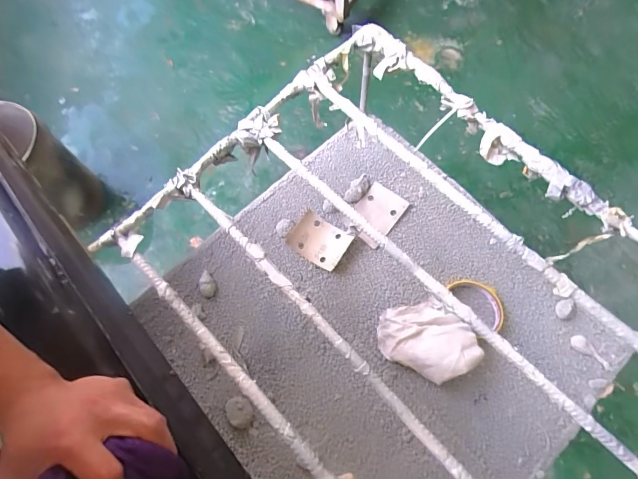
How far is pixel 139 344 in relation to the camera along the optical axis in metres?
0.38

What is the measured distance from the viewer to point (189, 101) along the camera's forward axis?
1.37m

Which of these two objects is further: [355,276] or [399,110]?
[399,110]

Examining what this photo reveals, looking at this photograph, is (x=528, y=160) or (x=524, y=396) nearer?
(x=528, y=160)

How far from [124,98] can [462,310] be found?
150.2cm

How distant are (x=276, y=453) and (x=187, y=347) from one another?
0.20m

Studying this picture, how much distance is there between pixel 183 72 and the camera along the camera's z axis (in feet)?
4.70

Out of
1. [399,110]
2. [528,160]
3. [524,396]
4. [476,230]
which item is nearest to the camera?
[528,160]

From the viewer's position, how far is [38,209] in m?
0.42

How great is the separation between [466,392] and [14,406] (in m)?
0.50

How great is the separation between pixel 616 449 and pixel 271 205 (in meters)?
0.52

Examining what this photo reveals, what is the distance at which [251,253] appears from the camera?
1.375ft

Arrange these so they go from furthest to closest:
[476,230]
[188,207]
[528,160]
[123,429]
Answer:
[188,207] → [476,230] → [528,160] → [123,429]

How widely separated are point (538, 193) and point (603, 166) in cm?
31.1

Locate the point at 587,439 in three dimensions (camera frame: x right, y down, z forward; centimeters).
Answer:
(70.9, 52.8, 94.8)

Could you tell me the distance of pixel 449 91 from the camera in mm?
487

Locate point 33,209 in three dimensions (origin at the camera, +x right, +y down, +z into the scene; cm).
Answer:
(-32.5, -3.5, 40.9)

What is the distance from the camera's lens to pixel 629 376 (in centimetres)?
102.3

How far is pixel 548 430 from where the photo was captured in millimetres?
485

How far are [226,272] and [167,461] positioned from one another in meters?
0.32

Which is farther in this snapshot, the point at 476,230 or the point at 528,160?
the point at 476,230

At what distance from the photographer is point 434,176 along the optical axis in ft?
1.45

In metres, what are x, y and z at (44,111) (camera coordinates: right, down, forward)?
(-1.073, -0.498, 1.400)
